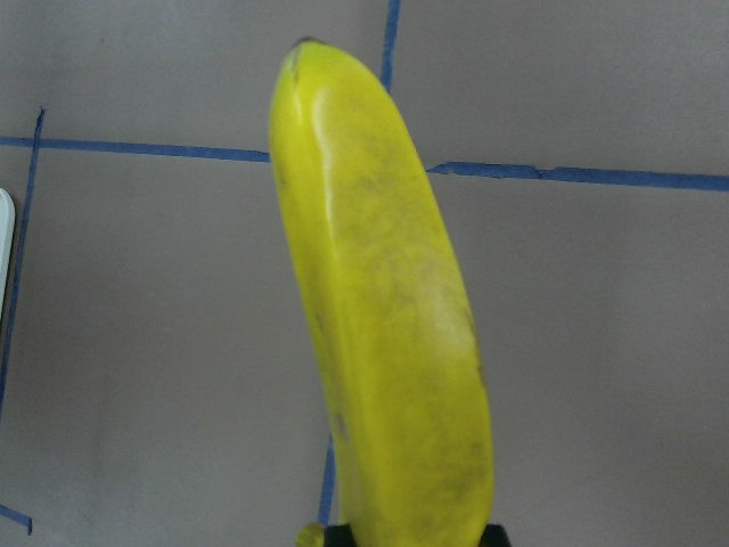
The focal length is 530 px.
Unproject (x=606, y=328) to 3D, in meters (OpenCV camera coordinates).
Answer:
(0.164, 0.039, 0.360)

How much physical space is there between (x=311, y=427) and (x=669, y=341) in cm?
27.4

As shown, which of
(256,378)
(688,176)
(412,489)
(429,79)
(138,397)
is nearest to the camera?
(412,489)

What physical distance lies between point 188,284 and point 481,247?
0.271 metres

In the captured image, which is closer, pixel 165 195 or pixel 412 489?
pixel 412 489

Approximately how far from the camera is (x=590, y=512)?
35.7cm

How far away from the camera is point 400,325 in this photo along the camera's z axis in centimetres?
12.1

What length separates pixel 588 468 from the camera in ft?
1.178

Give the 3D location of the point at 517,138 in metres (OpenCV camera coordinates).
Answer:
(0.112, -0.098, 0.388)

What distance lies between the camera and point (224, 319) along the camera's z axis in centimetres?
47.4

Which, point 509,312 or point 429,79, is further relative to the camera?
point 429,79

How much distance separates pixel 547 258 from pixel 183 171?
0.337 metres

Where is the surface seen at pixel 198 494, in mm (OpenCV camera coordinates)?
(-150, 200, 474)

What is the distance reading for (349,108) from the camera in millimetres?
133

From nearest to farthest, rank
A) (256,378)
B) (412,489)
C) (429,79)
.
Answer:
(412,489), (429,79), (256,378)

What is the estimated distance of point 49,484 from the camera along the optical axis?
543 millimetres

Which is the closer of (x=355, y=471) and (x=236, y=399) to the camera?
(x=355, y=471)

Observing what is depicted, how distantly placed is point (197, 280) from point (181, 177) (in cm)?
10.1

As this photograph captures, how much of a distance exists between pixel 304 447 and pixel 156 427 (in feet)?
0.515

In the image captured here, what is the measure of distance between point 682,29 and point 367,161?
0.334 m

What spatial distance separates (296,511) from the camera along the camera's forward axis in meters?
0.437

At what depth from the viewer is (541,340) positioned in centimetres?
37.5

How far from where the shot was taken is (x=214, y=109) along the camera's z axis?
19.29 inches
